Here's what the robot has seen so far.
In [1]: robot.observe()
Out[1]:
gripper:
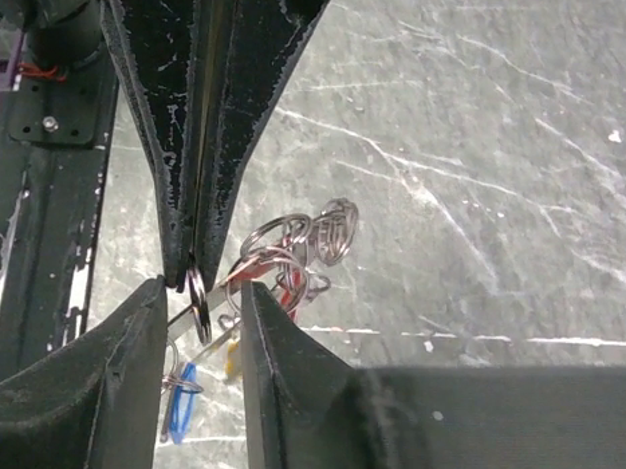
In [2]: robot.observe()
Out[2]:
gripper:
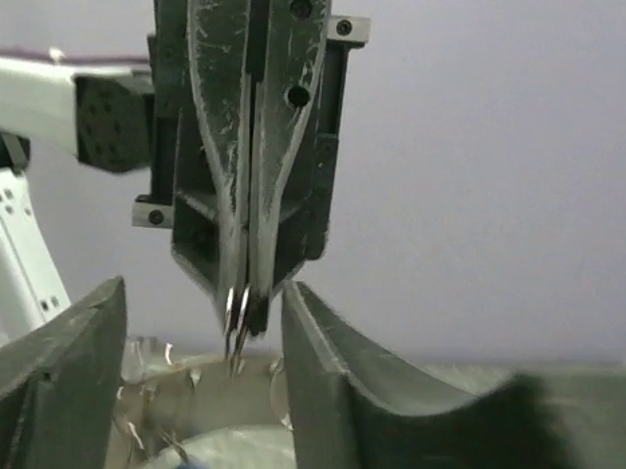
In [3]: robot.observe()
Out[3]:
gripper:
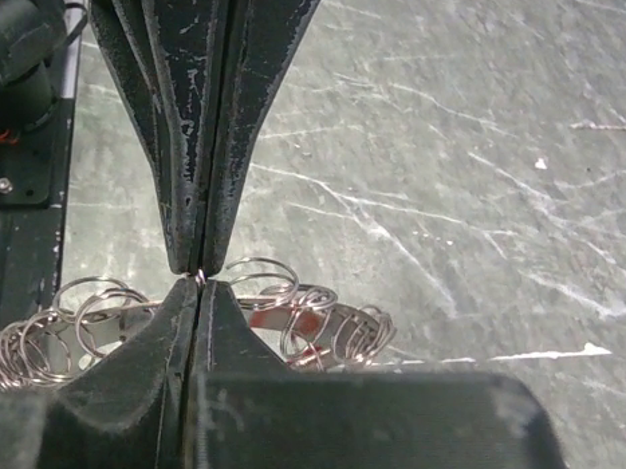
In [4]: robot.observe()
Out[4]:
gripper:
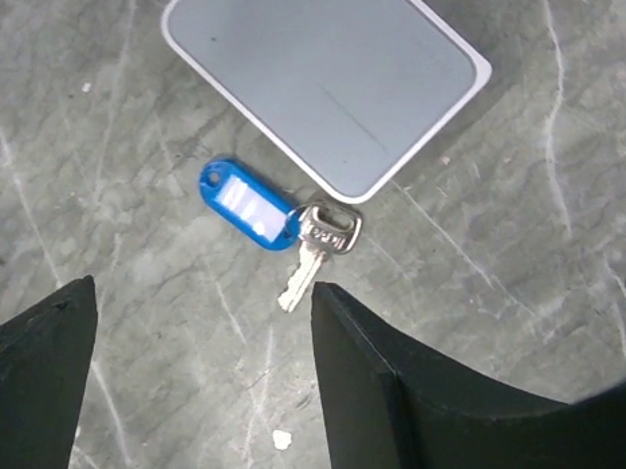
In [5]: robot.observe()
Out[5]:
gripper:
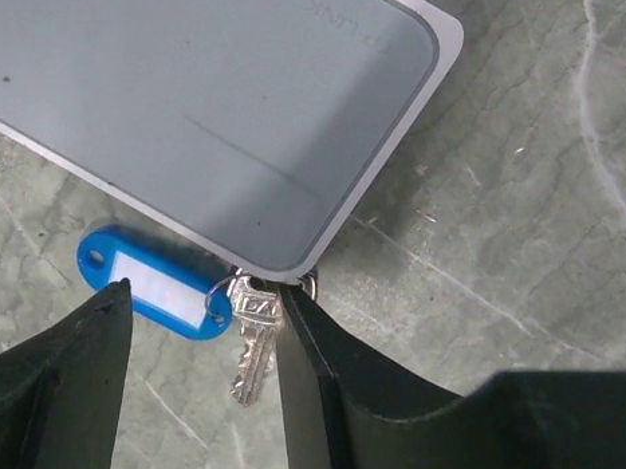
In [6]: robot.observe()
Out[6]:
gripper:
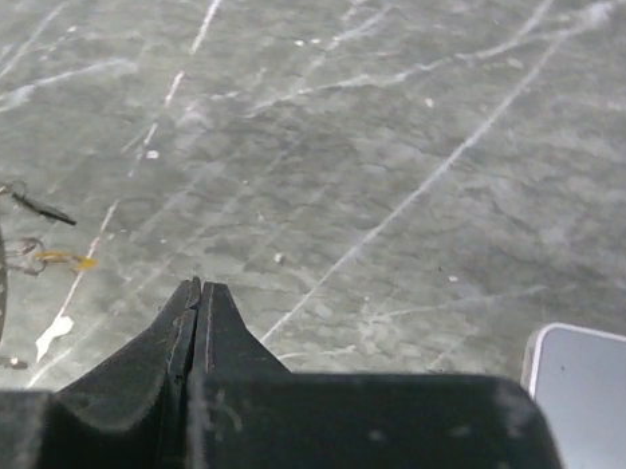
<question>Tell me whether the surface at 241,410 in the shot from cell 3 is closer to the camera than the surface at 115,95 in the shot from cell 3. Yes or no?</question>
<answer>yes</answer>
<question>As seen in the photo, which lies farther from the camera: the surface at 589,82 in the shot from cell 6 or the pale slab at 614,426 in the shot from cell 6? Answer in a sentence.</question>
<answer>That would be the surface at 589,82 in the shot from cell 6.</answer>
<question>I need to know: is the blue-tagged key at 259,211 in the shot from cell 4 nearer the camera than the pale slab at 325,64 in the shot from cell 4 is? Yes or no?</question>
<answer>no</answer>
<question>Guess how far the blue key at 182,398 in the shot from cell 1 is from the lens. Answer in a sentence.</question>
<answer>That's 404 millimeters.</answer>
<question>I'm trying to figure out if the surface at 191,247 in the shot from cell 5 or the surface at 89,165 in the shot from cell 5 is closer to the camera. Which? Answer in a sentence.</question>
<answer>The surface at 89,165 in the shot from cell 5 is closest.</answer>
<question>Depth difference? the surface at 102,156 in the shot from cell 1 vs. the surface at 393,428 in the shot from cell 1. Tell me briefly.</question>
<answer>About 425 millimeters.</answer>
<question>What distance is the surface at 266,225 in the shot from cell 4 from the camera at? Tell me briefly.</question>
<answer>Roughly 243 millimeters from the viewpoint.</answer>
